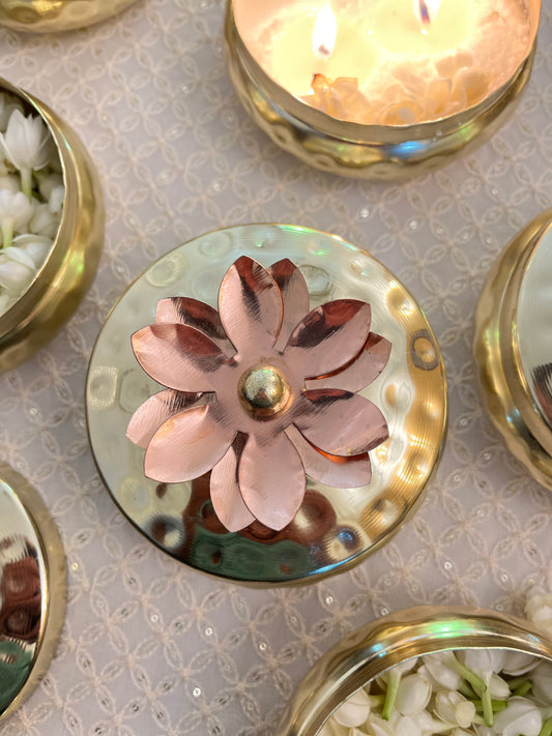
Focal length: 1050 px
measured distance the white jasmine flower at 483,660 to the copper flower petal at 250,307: 11.7 cm
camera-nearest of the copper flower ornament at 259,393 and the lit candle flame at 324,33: the copper flower ornament
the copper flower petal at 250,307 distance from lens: 27.6 cm
